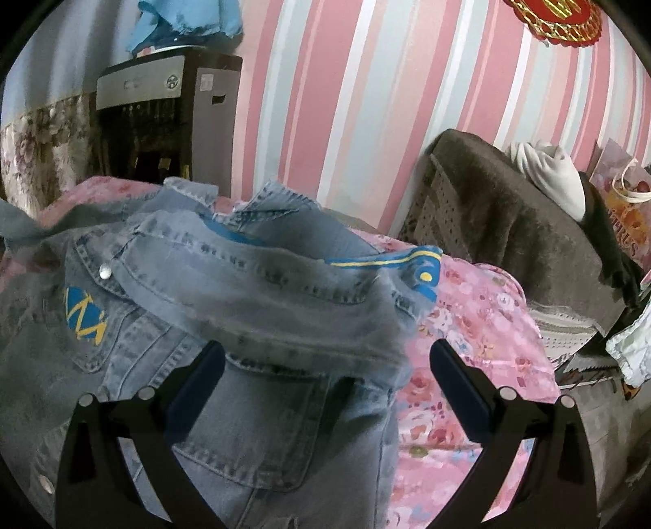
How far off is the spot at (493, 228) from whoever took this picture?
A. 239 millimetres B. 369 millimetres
B. 369 millimetres
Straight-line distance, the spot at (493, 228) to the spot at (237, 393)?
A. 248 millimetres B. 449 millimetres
B. 449 millimetres
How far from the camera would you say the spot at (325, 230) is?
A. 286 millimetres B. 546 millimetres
A. 286 millimetres
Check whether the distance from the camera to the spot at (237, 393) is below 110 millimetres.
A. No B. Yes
A. No
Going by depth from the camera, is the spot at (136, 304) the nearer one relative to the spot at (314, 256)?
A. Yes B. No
A. Yes
